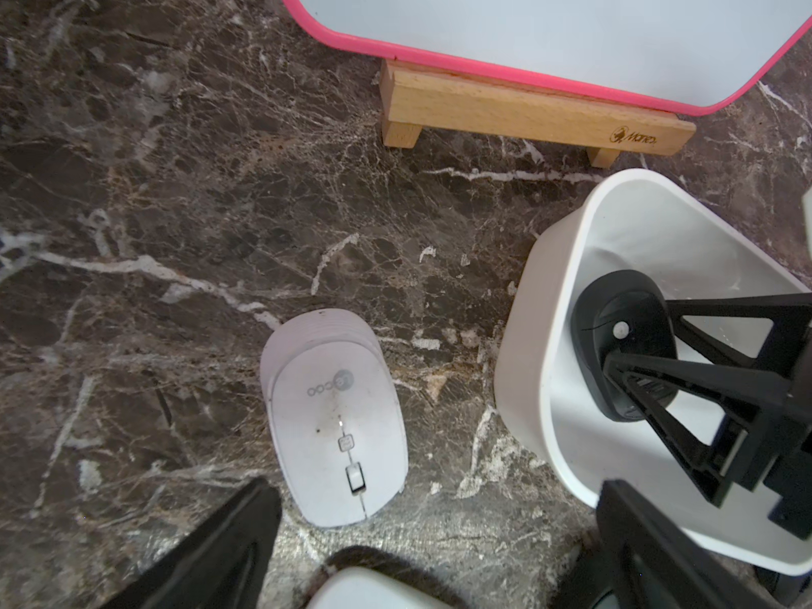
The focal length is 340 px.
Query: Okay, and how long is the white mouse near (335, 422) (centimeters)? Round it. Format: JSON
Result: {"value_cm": 10}
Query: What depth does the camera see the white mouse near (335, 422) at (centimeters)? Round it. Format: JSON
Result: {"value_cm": 15}
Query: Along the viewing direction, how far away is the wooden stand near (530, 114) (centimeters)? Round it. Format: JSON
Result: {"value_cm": 17}
